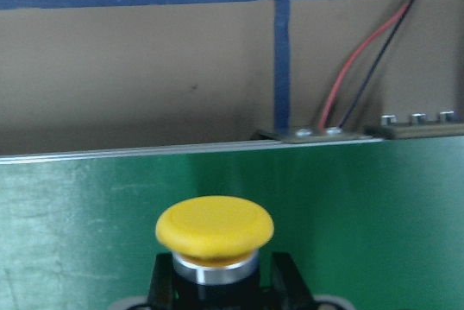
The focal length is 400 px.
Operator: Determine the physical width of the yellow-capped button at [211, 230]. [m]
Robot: 0.042 meters
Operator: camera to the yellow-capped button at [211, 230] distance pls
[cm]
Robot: 14.1 centimeters
